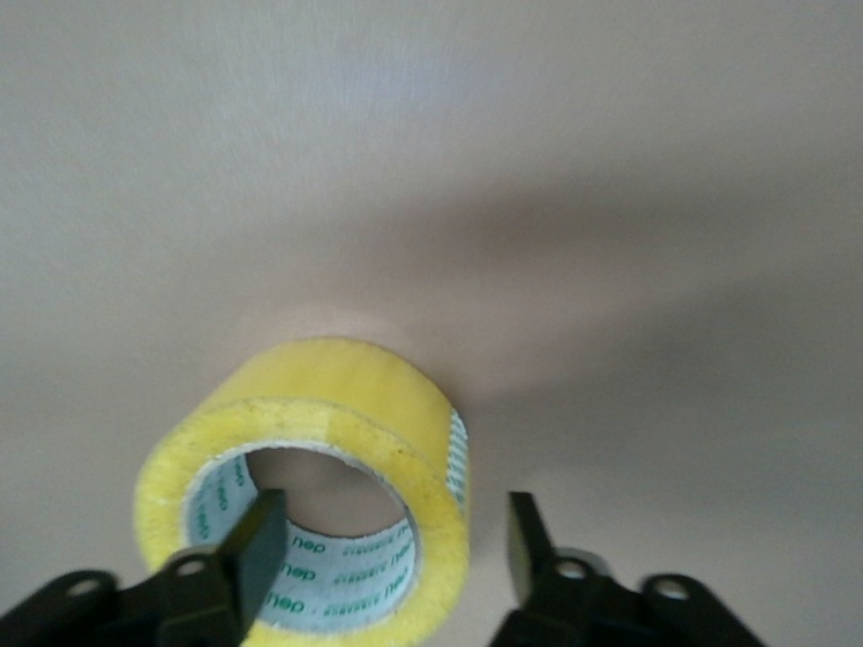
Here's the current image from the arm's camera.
Operator: In the wrist cam, what up/down offset separates the end effector's pointing axis from the tape at (322, 446)?
Robot: The tape at (322, 446) is 2.7 cm up.
Operator: What's the horizontal offset of the tape at (322, 446) from the tool tip in this view?
Robot: Maybe 2.1 cm to the left.
Operator: what is distance of the tape at (322, 446) to the camera
Robot: 14.9 cm from the camera.
